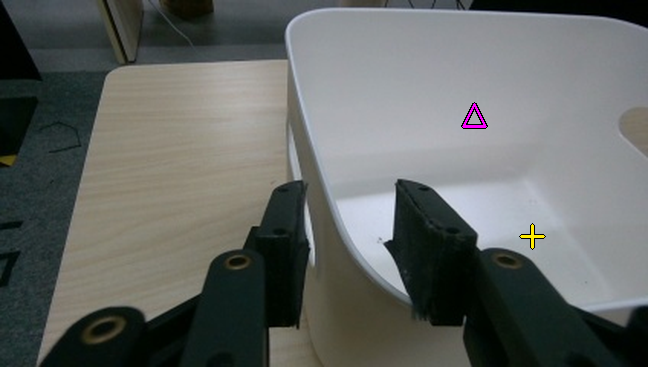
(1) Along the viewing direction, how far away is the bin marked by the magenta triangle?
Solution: 27.1 centimetres
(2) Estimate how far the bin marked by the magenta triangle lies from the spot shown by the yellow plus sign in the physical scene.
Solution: 11.0 centimetres
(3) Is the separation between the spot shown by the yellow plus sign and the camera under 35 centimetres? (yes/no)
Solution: yes
